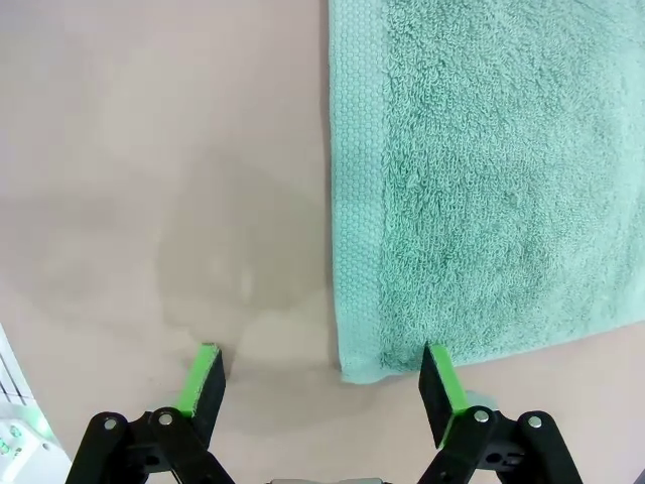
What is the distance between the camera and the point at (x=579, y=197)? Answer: About 5.2 in.
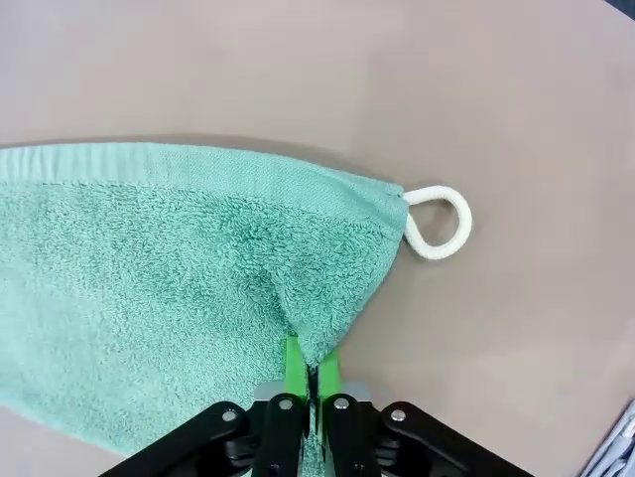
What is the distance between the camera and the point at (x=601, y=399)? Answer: About 6.4 in.
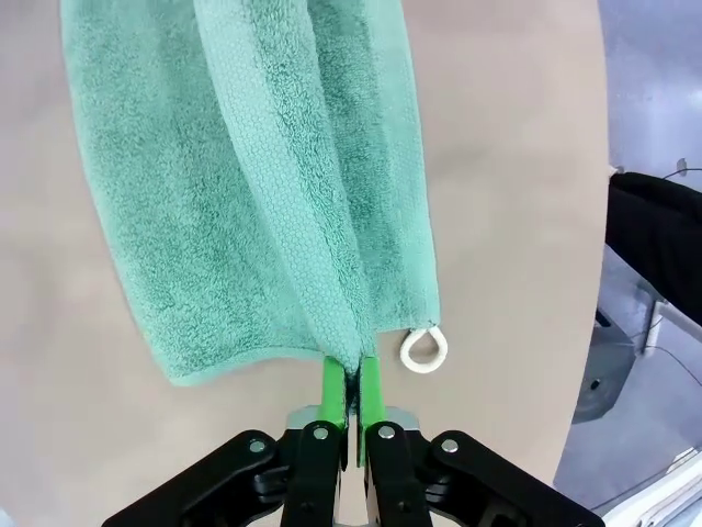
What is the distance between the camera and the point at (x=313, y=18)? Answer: About 6.3 in.
